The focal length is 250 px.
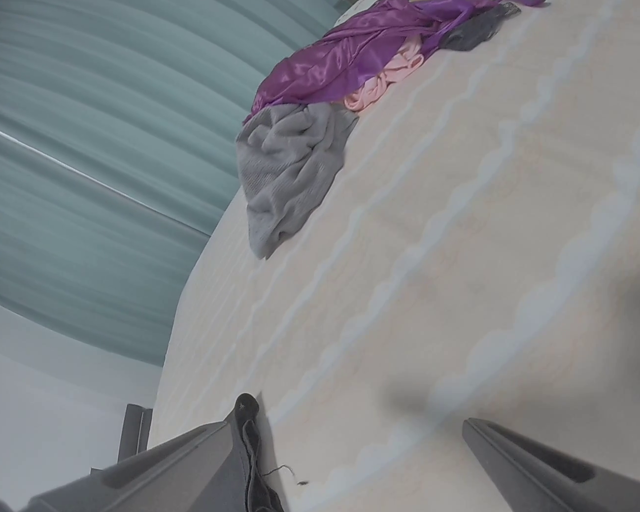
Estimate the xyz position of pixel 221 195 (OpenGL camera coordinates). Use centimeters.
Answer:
(-60.0, 37.8, -153.6)

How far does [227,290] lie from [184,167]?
124.2 cm

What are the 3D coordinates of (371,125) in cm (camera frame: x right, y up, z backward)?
(6.1, 16.4, -30.3)

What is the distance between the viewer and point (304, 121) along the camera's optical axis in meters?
0.310

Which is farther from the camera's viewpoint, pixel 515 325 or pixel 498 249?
pixel 498 249

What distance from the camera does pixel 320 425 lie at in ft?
0.478

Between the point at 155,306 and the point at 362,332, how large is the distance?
7.143 feet

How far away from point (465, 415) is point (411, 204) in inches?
5.43

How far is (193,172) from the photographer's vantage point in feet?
4.670

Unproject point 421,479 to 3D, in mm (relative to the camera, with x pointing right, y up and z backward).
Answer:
(44, -98, -81)

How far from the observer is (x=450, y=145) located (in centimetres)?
17.1

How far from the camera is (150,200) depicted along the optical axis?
1434mm

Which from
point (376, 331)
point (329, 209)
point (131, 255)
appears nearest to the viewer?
point (376, 331)

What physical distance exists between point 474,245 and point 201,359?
50.1 centimetres

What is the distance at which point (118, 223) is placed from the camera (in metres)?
1.443

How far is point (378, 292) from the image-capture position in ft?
0.530

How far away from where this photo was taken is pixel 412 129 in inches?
8.77

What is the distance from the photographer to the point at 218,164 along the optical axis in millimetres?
1437

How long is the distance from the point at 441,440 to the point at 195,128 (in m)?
1.632

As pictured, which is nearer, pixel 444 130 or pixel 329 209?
pixel 444 130

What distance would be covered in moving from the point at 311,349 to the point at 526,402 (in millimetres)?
151

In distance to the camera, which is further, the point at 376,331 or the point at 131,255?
the point at 131,255

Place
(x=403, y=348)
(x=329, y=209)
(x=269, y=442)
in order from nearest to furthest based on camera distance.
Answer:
(x=403, y=348) → (x=269, y=442) → (x=329, y=209)
